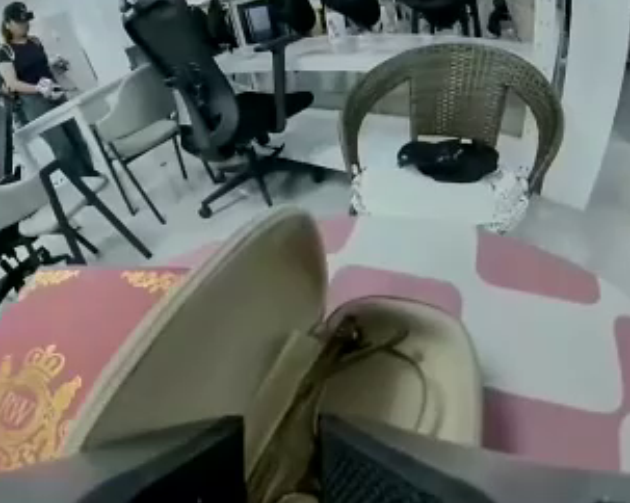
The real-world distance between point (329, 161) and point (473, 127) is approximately 75 centimeters.
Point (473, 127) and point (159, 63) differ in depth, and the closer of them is point (473, 127).
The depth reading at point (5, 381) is 12 centimeters.
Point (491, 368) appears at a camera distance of 15 centimeters.
